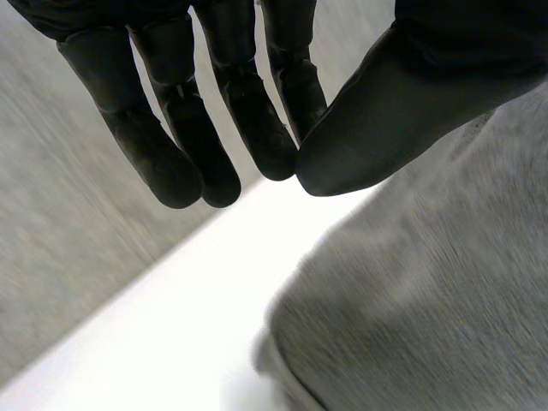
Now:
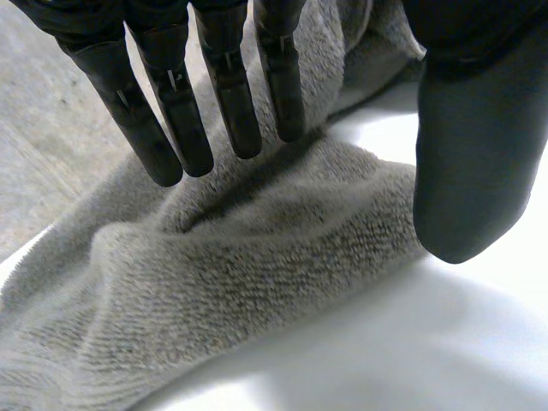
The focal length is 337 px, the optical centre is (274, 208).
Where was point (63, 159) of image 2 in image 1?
[143, 223]
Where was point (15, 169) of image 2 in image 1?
[100, 234]
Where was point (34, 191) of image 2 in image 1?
[114, 255]
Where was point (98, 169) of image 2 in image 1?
[174, 233]
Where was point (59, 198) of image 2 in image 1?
[135, 262]
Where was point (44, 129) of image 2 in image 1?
[128, 194]
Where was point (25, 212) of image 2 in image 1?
[103, 276]
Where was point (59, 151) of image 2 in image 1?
[140, 216]
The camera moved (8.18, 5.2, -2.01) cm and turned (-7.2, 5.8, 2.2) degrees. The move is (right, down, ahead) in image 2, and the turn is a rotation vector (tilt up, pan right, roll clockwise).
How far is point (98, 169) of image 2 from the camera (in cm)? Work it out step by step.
Match in image 1: (174, 233)
Lens distortion: small
Corrected for the turn = (174, 233) rotated by (7.2, -5.8, -2.2) degrees = (136, 195)
Disparity in x = 136 - 98 = 38 px
Pixels from centre = 136 - 274 = -138 px
Depth = (focal length * move right - pixels from centre * move ahead) / disparity = (337 * 8.18 - (-138) * (-2.01)) / 38 = (2756.66 - 277.38) / 38 = 2479.28 / 38 = 65.2 cm
